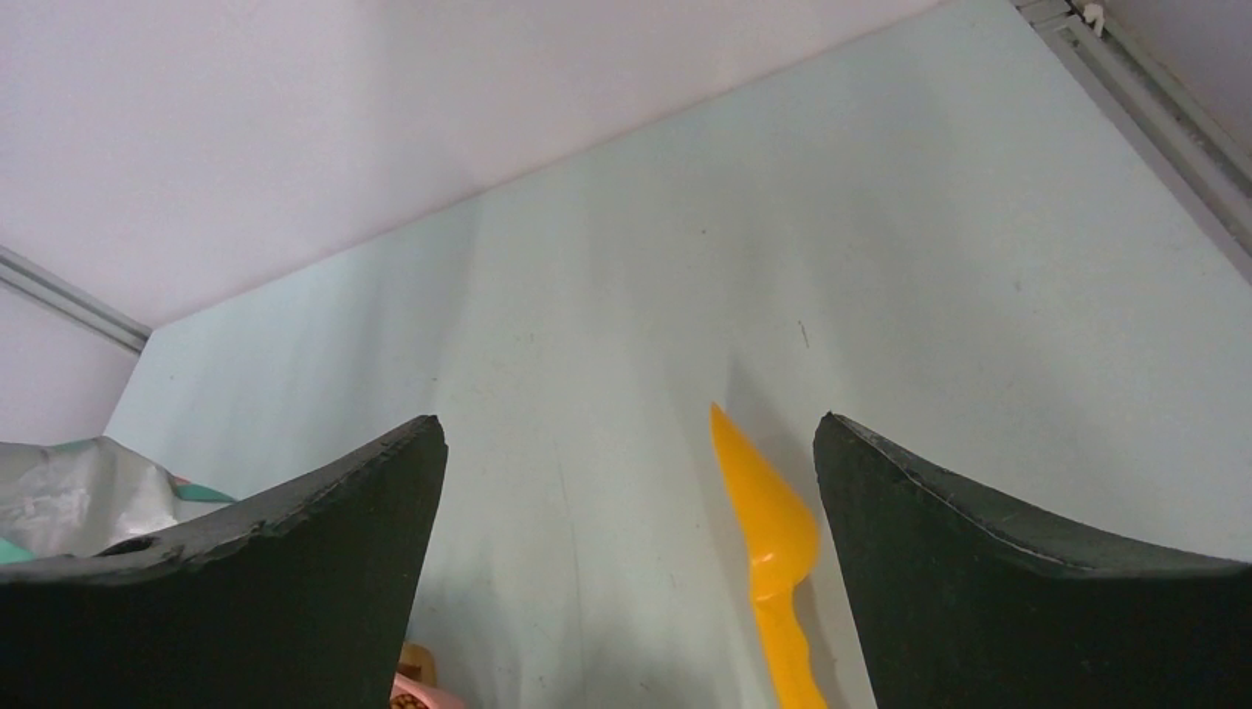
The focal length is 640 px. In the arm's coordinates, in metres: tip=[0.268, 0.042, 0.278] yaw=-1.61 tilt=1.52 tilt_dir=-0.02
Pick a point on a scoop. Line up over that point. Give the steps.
Scoop: at (775, 517)
Going straight down, the gripper lands at: (831, 652)
Offset right in the picture ≈ -0.011 m
Offset up in the picture ≈ 0.062 m
Picture right, in the arm's axes = (cos(yaw), sin(yaw)) = (cos(-1.61), sin(-1.61)) = (-0.039, -0.999)
Picture up, in the arm's axes = (-sin(yaw), cos(yaw)) = (0.999, -0.039)
Move = offset right * picture right + offset up * picture up = -0.011 * (-0.039, -0.999) + 0.062 * (0.999, -0.039) = (0.062, 0.009) m
Target = tip + move = (0.268, 0.042) + (0.062, 0.009) = (0.330, 0.051) m
Length of the move = sqrt(0.062^2 + 0.009^2) = 0.063 m
Lined up already (within 0.02 m)? 0.063 >= 0.02, so no
